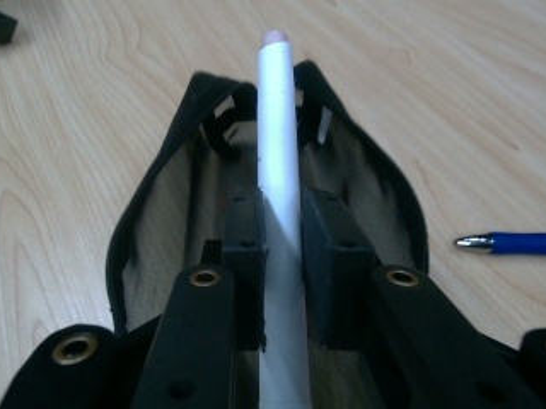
Q1. How far is the point at (425,176) away from the white cylindrical marker seen at (277,144)? Report lengths in cm.
A1. 15.1 cm

Q2. How do the white cylindrical marker seen at (277,144) and the point at (220,63) compare, which is closer to the camera?
A2. the white cylindrical marker seen at (277,144)

Q3. is the point at (425,176) further away than 14 cm from cam
Reply YES or NO.
A3. YES

Q4. Camera-wise, the point at (415,205) or the point at (517,324), which is closer?
A4. the point at (415,205)

Q5. Is the point at (26,229) in excess of 38 cm from the lens? Reply YES or NO.
A5. NO

Q6. distance camera the point at (67,282)
Report lengths in cm.
A6. 18.6 cm

Q7. Depth of the point at (214,70) from the viewer? Report lengths in cm.
A7. 26.6 cm

